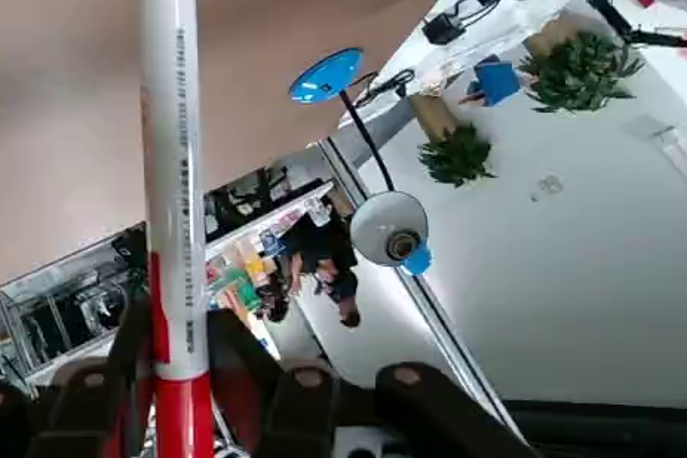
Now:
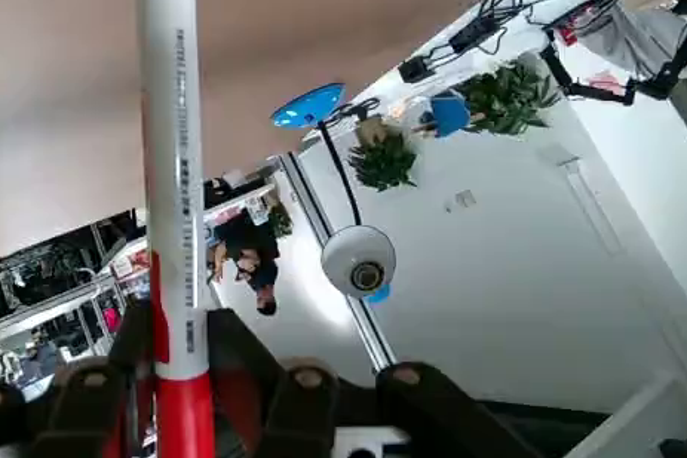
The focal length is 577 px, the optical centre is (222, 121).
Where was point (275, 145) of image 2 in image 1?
[307, 129]
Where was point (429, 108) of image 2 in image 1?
[475, 78]
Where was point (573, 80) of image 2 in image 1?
[633, 28]
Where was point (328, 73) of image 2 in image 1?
[339, 35]
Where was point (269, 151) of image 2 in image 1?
[305, 138]
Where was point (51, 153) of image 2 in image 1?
[45, 136]
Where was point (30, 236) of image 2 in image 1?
[67, 240]
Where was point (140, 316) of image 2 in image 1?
on the gripper
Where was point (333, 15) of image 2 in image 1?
out of view
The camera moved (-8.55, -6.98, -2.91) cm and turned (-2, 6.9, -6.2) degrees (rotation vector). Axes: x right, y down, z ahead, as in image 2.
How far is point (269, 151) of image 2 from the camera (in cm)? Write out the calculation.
Match in image 1: (305, 138)
Lens distortion: small
With the camera's turn undone = (305, 138) rotated by (2, -6.9, 6.2) degrees = (234, 123)
Disparity in x = 234 − 269 = -35 px
Pixels from centre = 234 − 222 = 12 px
Depth = (focal length × move right − pixels from centre × move ahead) ÷ disparity = (577 × (-8.55) − 12 × (-2.91)) ÷ (-35) = (-4933.35 − (-34.92)) ÷ (-35) = -4898.43 ÷ (-35) = 140.0 cm
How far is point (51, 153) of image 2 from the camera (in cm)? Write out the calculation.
Match in image 1: (45, 136)
Lens distortion: small
With the camera's turn undone = (45, 136) rotated by (2, -6.9, 6.2) degrees = (-34, 92)
Disparity in x = -34 − 51 = -85 px
Pixels from centre = -34 − 222 = -256 px
Depth = (focal length × move right − pixels from centre × move ahead) ÷ disparity = (577 × (-8.55) − (-256) × (-2.91)) ÷ (-85) = (-4933.35 − 744.96) ÷ (-85) = -5678.31 ÷ (-85) = 66.8 cm
